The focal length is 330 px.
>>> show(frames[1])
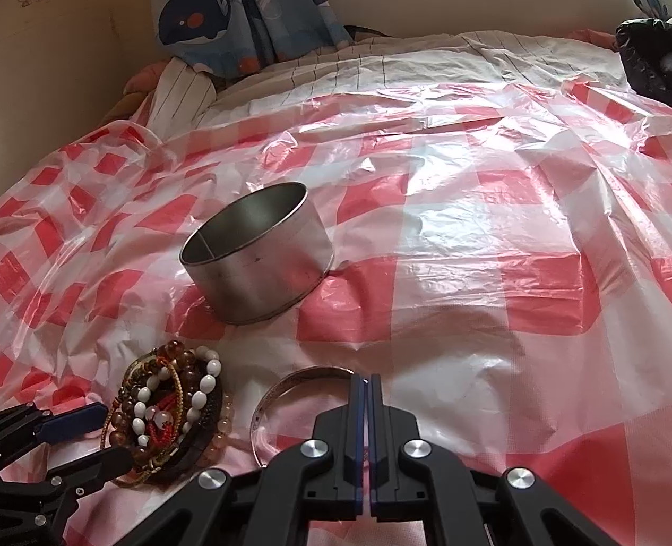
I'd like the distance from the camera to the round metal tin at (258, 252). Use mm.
roughly 178 mm
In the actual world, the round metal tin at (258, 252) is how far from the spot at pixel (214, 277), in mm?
roughly 33 mm
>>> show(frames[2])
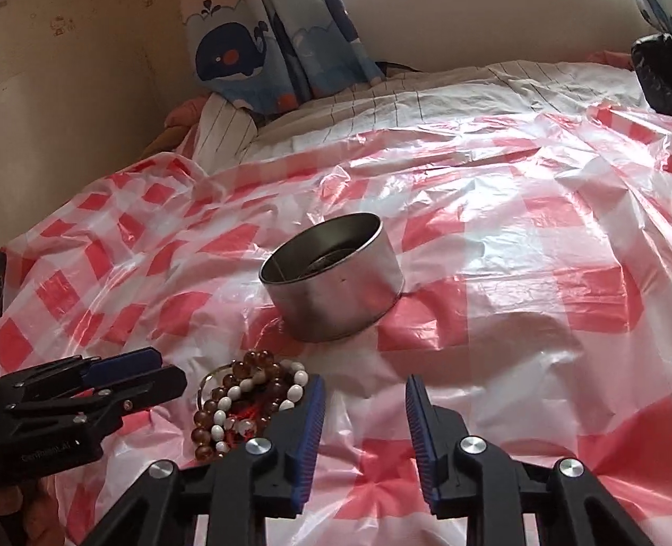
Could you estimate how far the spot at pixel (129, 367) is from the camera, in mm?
roughly 182 mm
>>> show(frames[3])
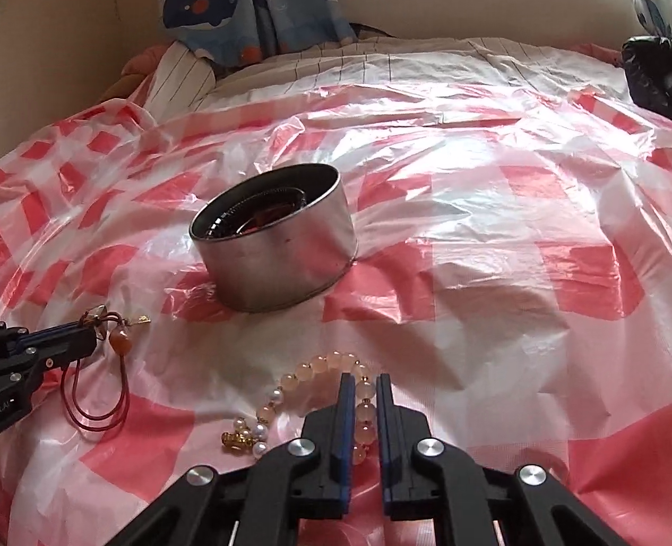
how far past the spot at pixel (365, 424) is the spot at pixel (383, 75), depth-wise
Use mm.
roughly 463 mm
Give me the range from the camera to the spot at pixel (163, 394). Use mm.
roughly 149 mm
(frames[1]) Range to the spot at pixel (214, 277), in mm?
roughly 186 mm
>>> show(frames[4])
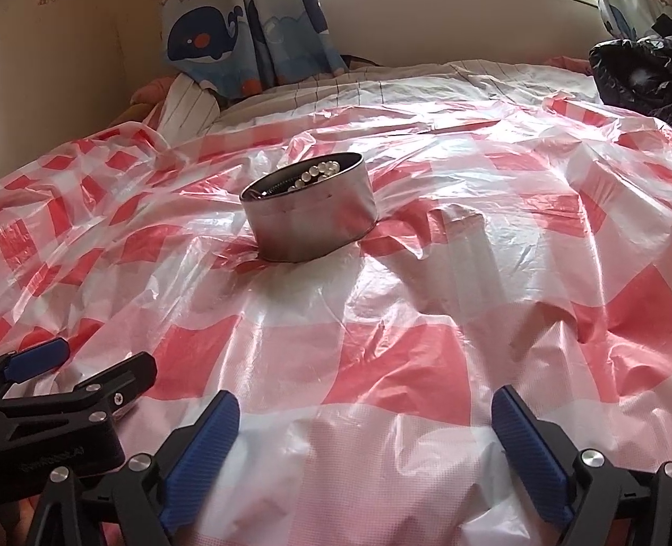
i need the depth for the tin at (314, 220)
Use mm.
roughly 213 mm
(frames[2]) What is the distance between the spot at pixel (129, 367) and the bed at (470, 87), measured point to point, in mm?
roughly 837 mm
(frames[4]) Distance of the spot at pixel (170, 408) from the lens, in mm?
roughly 130 mm
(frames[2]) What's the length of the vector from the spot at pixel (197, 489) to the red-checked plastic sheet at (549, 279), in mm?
roughly 206 mm
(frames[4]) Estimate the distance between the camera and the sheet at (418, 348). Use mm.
roughly 137 mm
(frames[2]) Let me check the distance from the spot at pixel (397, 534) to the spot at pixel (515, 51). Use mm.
roughly 1201 mm
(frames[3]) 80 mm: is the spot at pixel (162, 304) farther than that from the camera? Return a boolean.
true
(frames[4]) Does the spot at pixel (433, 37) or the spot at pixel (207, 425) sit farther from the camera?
the spot at pixel (433, 37)
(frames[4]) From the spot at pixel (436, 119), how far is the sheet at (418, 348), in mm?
roughly 443 mm
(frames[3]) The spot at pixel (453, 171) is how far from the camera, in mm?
roughly 236 mm
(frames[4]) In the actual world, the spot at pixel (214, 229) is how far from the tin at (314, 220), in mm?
roughly 112 mm
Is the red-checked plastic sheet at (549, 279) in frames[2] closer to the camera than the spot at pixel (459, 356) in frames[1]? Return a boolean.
false
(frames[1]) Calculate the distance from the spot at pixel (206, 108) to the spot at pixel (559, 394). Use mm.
roughly 910 mm
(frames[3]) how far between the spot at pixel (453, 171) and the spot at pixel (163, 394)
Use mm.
roughly 249 mm
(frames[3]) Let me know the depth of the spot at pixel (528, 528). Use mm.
roughly 44 mm
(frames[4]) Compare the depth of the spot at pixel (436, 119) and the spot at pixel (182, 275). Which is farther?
the spot at pixel (436, 119)
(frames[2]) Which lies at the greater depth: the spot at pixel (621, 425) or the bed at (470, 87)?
the bed at (470, 87)
